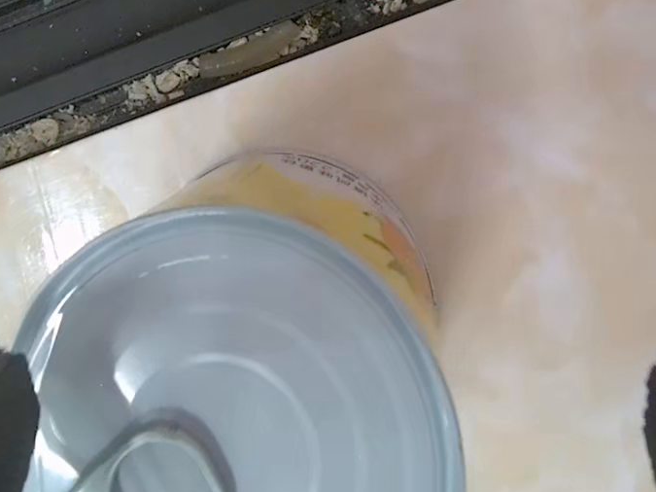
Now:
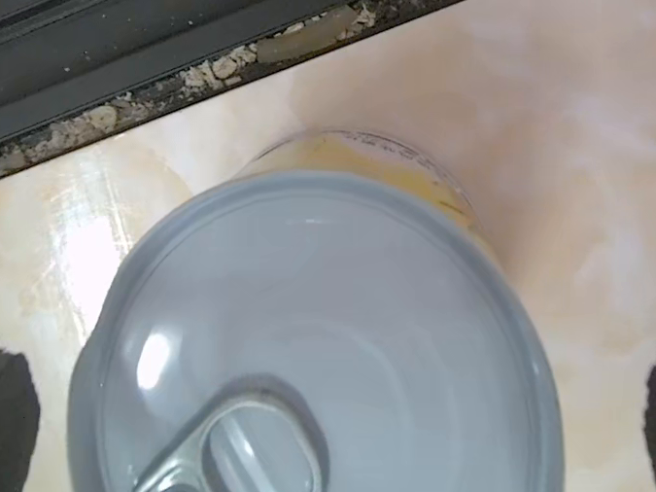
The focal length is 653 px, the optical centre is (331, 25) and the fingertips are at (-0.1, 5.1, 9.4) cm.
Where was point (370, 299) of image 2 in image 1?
[277, 334]
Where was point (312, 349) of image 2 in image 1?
[220, 384]
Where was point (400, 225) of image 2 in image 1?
[308, 260]
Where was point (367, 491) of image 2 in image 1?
out of view
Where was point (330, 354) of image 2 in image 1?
[238, 389]
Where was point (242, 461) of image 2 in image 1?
out of view
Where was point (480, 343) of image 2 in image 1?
[386, 378]
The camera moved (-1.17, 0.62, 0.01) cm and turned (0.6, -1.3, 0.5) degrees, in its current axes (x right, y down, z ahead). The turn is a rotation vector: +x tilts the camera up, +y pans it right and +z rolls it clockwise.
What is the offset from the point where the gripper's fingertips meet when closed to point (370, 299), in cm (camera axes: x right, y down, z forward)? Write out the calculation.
In image 1: (277, 334)
Lens distortion: small
Without the rotation = (277, 334) rotated by (-0.6, 1.3, -0.5) degrees = (294, 342)
Parallax in x = 294 - 370 = -76 px
Pixels from centre = 294 - 331 = -37 px
Depth = (focal length * move right - pixels from centre * move ahead) / parallax = (653 * (-1.17) - (-37) * 0.01) / (-76) = (-764.01 - (-0.37)) / (-76) = -763.64 / (-76) = 10.0 cm
Right of the camera: about 0.6 cm
Down from the camera: about 4.0 cm
From the fingertips = (right, down, depth) - fingertips = (0.6, 4.0, 10.0) - (-0.1, 5.1, 9.4) = (0.7, -1.1, 0.6) cm
Between the fingers? maybe
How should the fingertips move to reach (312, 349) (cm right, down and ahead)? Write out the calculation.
In image 1: (220, 384)
Lens distortion: small
Without the rotation = (220, 384) rotated by (-0.6, 1.3, -0.5) degrees = (238, 393)
Parallax in x = 238 - 312 = -74 px
Pixels from centre = 238 - 331 = -93 px
Depth = (focal length * move right - pixels from centre * move ahead) / parallax = (653 * (-1.17) - (-93) * 0.01) / (-74) = (-764.01 - (-0.93)) / (-74) = -763.08 / (-74) = 10.3 cm
Right of the camera: about -0.3 cm
Down from the camera: about 4.8 cm
From the fingertips = (right, down, depth) - fingertips = (-0.3, 4.8, 10.3) - (-0.1, 5.1, 9.4) = (-0.2, -0.3, 0.9) cm
Between the fingers? maybe
